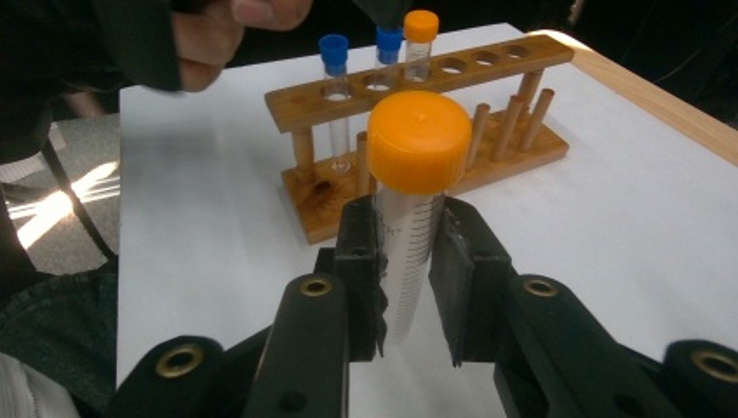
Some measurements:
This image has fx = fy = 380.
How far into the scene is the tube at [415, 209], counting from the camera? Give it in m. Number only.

0.079

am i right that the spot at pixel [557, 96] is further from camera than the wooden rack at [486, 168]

Yes

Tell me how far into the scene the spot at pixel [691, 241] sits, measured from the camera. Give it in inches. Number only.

10.9

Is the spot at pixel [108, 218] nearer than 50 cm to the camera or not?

No

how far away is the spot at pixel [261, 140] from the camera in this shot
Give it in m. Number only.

0.347

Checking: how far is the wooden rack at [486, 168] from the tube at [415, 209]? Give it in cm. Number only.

24.4

